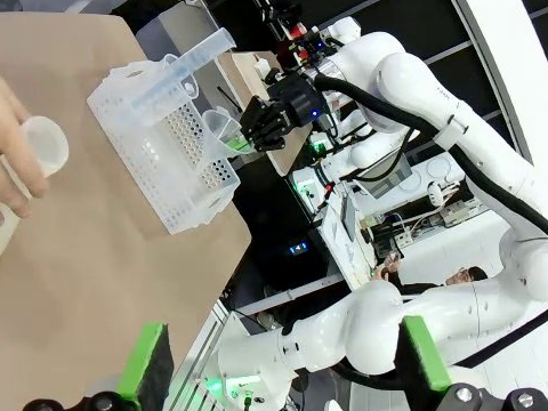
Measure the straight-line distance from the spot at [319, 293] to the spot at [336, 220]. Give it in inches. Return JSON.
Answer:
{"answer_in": 25.8}
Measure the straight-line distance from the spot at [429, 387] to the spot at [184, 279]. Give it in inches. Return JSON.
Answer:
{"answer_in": 23.2}
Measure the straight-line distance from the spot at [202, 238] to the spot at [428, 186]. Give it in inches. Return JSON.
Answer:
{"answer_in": 91.5}
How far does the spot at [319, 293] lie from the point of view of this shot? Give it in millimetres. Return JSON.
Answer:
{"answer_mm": 2517}
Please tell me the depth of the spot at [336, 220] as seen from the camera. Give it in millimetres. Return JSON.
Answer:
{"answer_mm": 2065}
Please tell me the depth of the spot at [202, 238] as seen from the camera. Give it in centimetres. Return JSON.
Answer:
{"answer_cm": 75.6}
